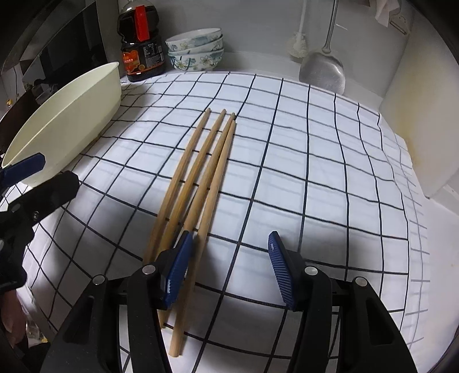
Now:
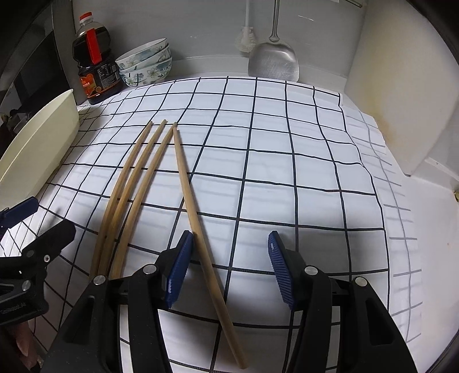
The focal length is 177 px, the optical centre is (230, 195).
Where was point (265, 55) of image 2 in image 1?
[316, 64]
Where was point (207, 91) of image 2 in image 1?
[264, 89]
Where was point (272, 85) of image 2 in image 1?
[323, 95]
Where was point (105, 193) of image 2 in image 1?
[162, 172]
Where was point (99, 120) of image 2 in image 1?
[145, 98]
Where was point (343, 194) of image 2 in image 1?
[380, 205]
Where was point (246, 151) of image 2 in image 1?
[306, 154]
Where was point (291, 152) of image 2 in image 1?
[343, 162]
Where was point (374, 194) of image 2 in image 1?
[403, 209]
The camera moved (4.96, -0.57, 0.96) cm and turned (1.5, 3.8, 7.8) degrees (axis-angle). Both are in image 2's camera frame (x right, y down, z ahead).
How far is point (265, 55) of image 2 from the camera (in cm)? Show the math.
Same point in image 1: (316, 64)
Lens distortion: too large to triangulate
Depth: about 22.6 cm
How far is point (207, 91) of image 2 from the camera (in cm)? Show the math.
Same point in image 1: (264, 89)
Lens distortion: too large to triangulate
Depth: about 23.6 cm
